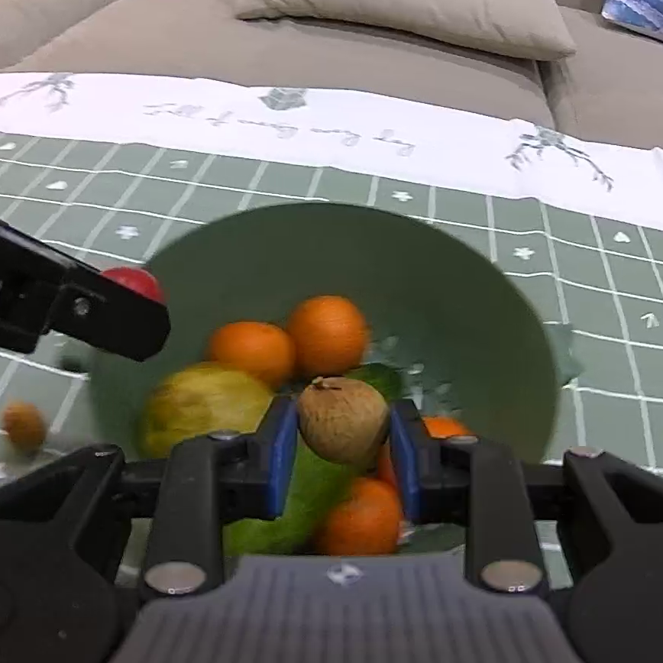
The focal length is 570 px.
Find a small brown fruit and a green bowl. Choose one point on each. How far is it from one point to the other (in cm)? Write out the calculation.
Small brown fruit: pixel (343, 415), depth ≈ 14.8 cm
Green bowl: pixel (474, 356), depth ≈ 28.8 cm
Gap in the image plane ≈ 6.7 cm
Depth gap = 28.8 − 14.8 = 14.0 cm
Distance = √(gap in the image plane² + depth gap²) = √(6.7² + 14.0²) = 15.5 cm
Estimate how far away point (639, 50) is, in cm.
79.2
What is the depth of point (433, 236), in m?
0.292
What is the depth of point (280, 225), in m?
0.297
